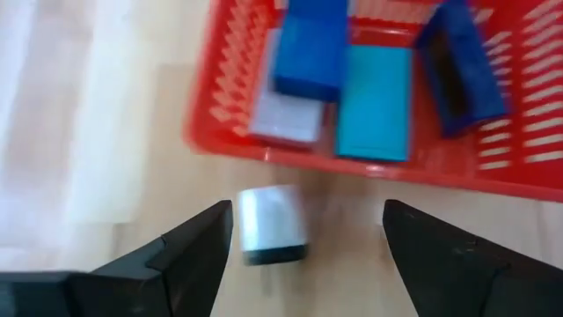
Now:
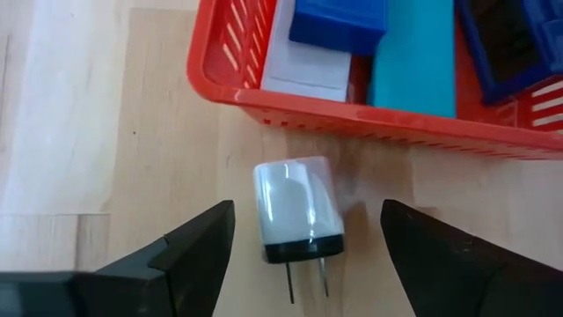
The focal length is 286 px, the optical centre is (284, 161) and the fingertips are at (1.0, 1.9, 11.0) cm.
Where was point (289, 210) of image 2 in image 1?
[266, 225]
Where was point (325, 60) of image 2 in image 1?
[300, 106]
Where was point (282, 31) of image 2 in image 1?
[266, 84]
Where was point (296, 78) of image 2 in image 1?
[276, 122]
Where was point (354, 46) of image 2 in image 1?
[320, 96]
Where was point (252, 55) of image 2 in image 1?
[243, 104]
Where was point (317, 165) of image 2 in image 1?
[290, 191]
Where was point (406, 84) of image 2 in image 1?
[365, 125]
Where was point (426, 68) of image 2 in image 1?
[381, 111]
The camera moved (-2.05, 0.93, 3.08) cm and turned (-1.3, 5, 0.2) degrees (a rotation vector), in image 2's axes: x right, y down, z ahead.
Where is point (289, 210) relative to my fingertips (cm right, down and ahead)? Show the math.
In image 1: (266, 225)
Lens distortion: small
Corrected for the turn = (266, 225) rotated by (1.3, -5, -0.2) degrees = (241, 219)
Parallax in x = 241 - 289 = -48 px
Pixels from centre = 241 - 284 = -43 px
Depth = (focal length * move right - pixels from centre * move ahead) / parallax = (286 * (-2.05) - (-43) * 3.08) / (-48) = (-586.3 - (-132.44)) / (-48) = -453.86 / (-48) = 9.5 cm
Right of the camera = (x - centre x) * depth / focal length = (289 - 284) * 9.5 / 286 = 0.2 cm
Down from the camera = (y - centre y) * depth / focal length = (210 - 161) * 9.5 / 286 = 1.6 cm
Offset = (right, down, depth) - fingertips = (0.2, 1.6, 9.5) - (1.0, 1.9, 11.0) = (-0.8, -0.3, -1.5) cm
Would the fingertips close on that exact spot? yes
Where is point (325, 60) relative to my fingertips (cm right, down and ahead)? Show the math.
In image 1: (300, 106)
Lens distortion: small
Corrected for the turn = (300, 106) rotated by (1.3, -5, -0.2) degrees = (275, 99)
Parallax in x = 275 - 325 = -50 px
Pixels from centre = 275 - 284 = -9 px
Depth = (focal length * move right - pixels from centre * move ahead) / parallax = (286 * (-2.05) - (-9) * 3.08) / (-50) = (-586.3 - (-27.72)) / (-50) = -558.58 / (-50) = 11.2 cm
Right of the camera = (x - centre x) * depth / focal length = (325 - 284) * 11.2 / 286 = 1.6 cm
Down from the camera = (y - centre y) * depth / focal length = (60 - 161) * 11.2 / 286 = -4.0 cm
Offset = (right, down, depth) - fingertips = (1.6, -4.0, 11.2) - (1.0, 1.9, 11.0) = (0.6, -5.9, 0.2) cm
Would the fingertips close on that exact spot? no
